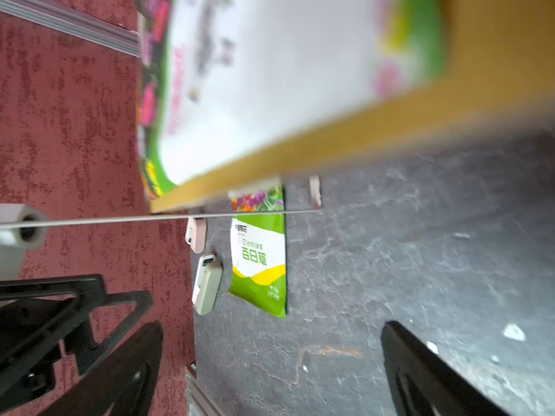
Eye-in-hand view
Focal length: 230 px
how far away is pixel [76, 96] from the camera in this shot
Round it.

46 centimeters

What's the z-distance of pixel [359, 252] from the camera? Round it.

21 centimeters

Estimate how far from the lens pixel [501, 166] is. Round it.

14 centimeters

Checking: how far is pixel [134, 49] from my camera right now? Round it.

53 centimeters

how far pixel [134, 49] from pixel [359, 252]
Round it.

64 centimeters

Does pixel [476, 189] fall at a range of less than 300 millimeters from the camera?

yes

